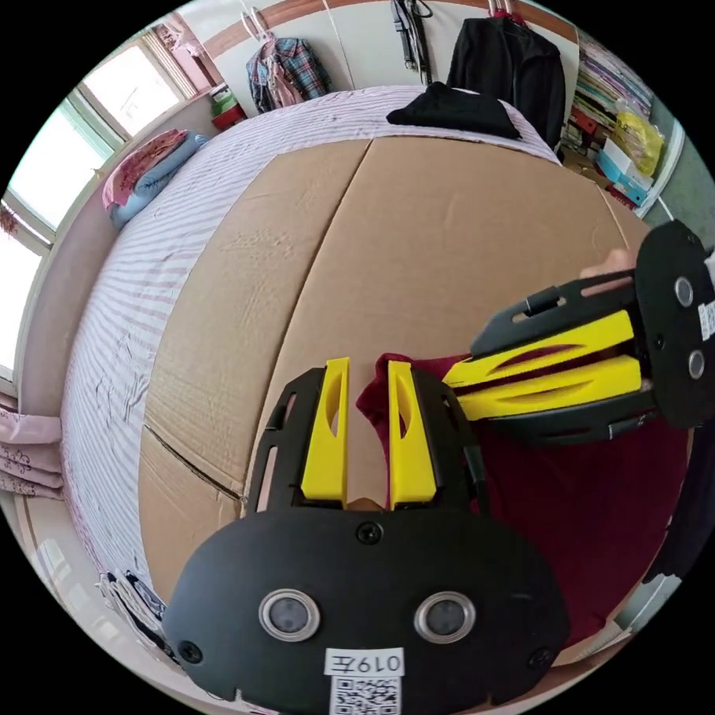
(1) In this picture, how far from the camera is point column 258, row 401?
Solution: Approx. 25.5 cm
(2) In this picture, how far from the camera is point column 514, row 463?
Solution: Approx. 16.9 cm
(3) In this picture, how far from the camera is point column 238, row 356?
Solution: Approx. 27.8 cm
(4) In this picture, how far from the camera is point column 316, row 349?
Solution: Approx. 25.5 cm
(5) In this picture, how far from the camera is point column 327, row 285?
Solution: Approx. 27.5 cm
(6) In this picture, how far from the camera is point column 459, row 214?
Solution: Approx. 26.2 cm
